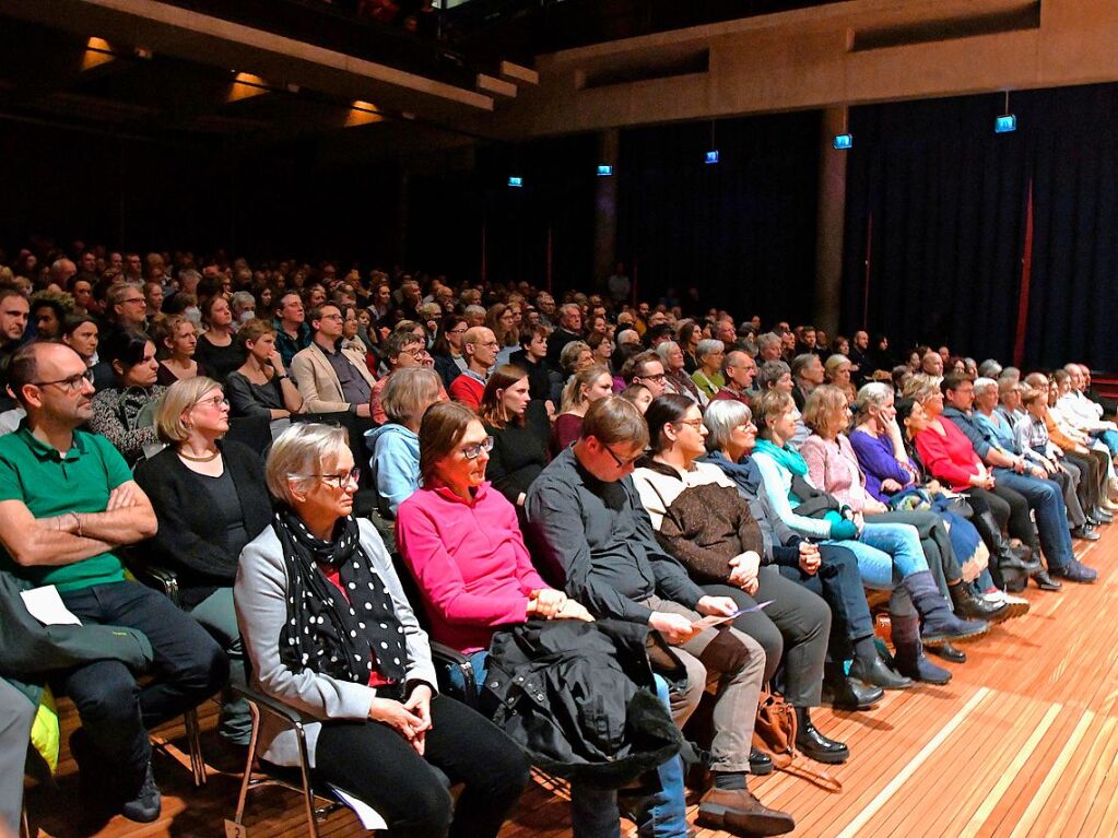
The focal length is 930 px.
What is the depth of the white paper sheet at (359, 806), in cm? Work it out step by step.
Opposite edges: (335, 786), (379, 830)
True size ≈ 11.6 cm
Size in the image = √((379 - 335)² + (830 - 786)²) = 62 px
Distance = focal length × true size / size in the image = 930 × 11.6 / 62 = 174.0 cm
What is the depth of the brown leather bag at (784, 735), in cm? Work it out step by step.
Opposite edges: (766, 688), (833, 792)
True size ≈ 36.4 cm
Size in the image = √((833 - 766)² + (792 - 688)²) = 124 px
Distance = focal length × true size / size in the image = 930 × 36.4 / 124 = 273.0 cm
